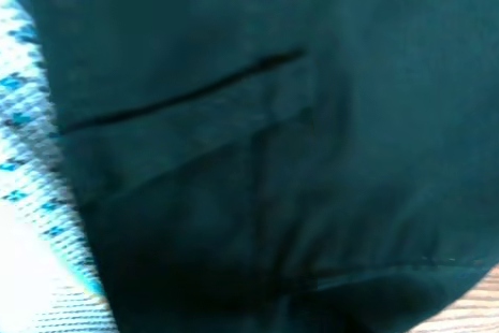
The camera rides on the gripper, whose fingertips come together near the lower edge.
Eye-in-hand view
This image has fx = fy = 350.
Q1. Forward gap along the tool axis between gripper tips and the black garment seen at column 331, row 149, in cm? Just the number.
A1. 2.6

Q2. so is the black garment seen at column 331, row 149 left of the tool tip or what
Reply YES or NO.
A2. NO

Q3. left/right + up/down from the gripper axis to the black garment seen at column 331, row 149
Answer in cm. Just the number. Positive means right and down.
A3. (2.2, -3.9)

